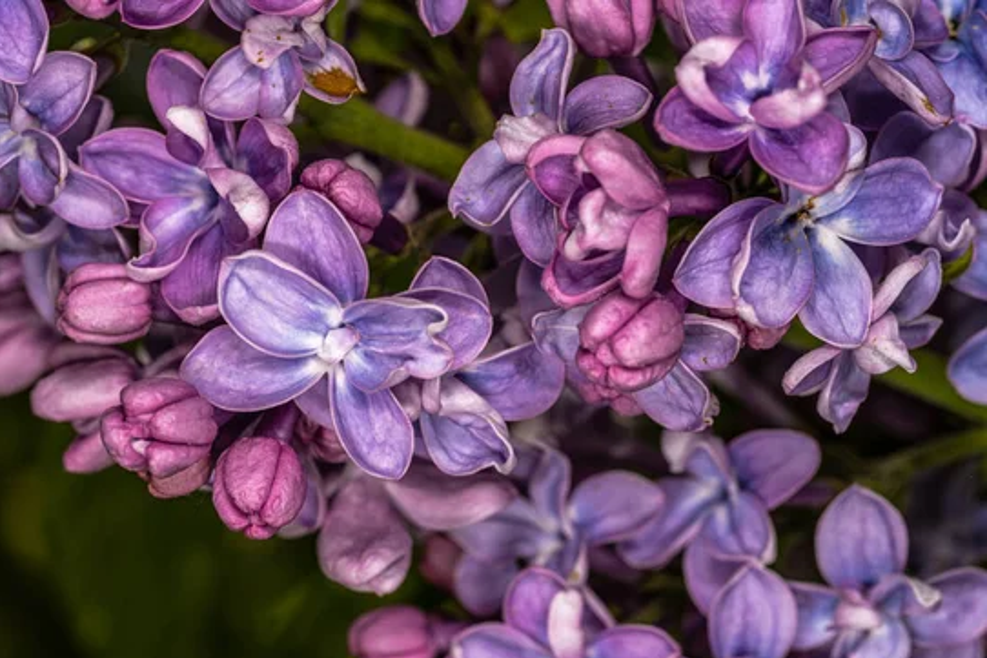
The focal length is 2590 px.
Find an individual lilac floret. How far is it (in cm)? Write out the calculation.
Position in the image: (321, 336)
Endpoints: (230, 259), (412, 427)
Span in pixels = √((412 - 230)² + (427 - 259)²) = 248 px
Actual span ≈ 1.7 cm
Depth = focal length × actual span / span in pixels = 2590 × 1.7 / 248 = 17.8 cm
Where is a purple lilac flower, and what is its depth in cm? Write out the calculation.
Position in the image: (193, 186)
Endpoints: (183, 55), (201, 321)
Span in pixels = √((201 - 183)² + (321 - 55)²) = 267 px
Actual span ≈ 1.9 cm
Depth = focal length × actual span / span in pixels = 2590 × 1.9 / 267 = 18.4 cm
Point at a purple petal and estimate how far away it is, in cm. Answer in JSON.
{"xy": [246, 374], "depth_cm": 17.6}
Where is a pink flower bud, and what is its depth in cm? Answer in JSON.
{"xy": [259, 487], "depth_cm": 17.7}
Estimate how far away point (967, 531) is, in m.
0.216
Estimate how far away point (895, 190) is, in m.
0.174
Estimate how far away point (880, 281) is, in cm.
17.9
